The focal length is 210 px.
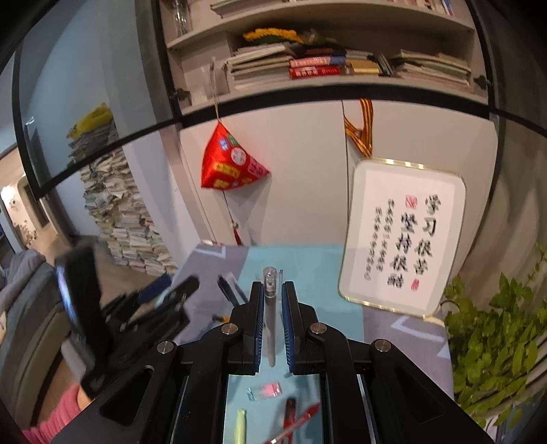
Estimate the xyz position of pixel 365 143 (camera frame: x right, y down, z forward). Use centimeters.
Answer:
(24.4, -23.6, 47.8)

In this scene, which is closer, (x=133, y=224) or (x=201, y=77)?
(x=201, y=77)

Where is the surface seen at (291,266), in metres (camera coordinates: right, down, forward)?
(0.041, 0.072, 0.448)

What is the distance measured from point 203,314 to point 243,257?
0.171 meters

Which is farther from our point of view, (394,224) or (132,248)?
(132,248)

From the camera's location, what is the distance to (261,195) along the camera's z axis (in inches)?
26.47

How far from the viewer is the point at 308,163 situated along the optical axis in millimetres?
567

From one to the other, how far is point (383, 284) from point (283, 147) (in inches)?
17.18

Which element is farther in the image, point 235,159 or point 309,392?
point 235,159

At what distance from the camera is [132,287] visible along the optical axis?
1218mm

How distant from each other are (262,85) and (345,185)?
37.7cm

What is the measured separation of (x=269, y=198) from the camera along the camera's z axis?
0.673 meters

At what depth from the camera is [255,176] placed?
0.583 meters

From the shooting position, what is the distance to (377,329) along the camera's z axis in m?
0.287

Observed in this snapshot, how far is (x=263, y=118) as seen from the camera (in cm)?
51.7

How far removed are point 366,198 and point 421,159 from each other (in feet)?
1.143

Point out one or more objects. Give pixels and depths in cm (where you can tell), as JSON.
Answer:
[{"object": "grey pen", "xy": [270, 318]}, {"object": "worktop", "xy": [318, 270], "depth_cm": 42.4}, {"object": "red pen", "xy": [297, 422]}, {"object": "framed calligraphy board", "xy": [403, 239], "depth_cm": 28.0}, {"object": "small clear packet", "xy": [265, 391]}]

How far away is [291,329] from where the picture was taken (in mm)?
80
